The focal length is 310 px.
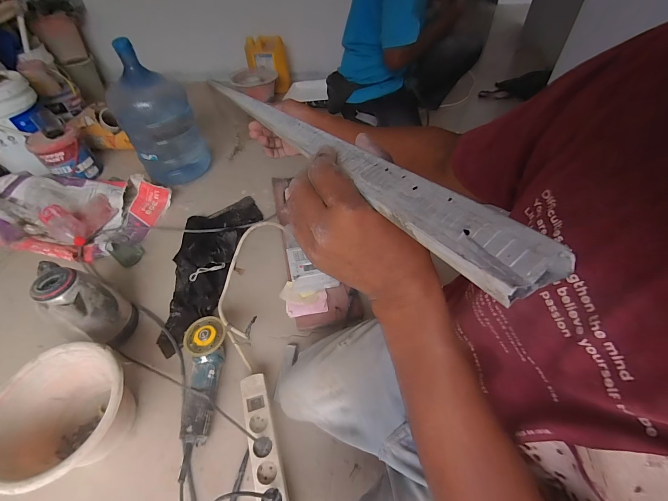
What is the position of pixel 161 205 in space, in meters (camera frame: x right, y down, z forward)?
(-0.648, -0.167, 1.146)

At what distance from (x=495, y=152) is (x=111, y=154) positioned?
159.2 cm

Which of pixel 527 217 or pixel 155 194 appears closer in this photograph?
pixel 527 217

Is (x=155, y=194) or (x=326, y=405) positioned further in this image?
(x=155, y=194)

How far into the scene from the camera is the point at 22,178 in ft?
3.702

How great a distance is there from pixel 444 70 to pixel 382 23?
0.358 m

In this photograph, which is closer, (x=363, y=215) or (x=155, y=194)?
(x=363, y=215)

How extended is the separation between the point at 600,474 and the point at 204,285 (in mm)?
919

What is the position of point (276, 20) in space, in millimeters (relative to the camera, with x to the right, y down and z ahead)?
(-290, -1162, 1547)

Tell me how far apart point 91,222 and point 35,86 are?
86.9cm

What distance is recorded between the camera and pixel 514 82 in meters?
1.717

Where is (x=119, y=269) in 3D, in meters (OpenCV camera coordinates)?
(-0.706, 0.063, 1.007)

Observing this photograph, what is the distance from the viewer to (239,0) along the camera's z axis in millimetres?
1500

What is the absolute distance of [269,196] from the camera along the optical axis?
1186 mm

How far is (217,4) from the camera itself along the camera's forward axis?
5.146 ft

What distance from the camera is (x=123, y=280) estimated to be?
99.4 centimetres

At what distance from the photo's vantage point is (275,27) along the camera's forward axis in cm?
160.2

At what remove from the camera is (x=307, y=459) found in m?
0.631

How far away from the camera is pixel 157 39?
6.094ft

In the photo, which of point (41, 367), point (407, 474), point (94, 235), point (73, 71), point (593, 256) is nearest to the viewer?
point (593, 256)

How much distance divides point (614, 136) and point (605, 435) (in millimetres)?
185

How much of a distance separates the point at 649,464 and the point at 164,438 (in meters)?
0.846

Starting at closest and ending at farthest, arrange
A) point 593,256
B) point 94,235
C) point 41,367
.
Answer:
point 593,256, point 41,367, point 94,235
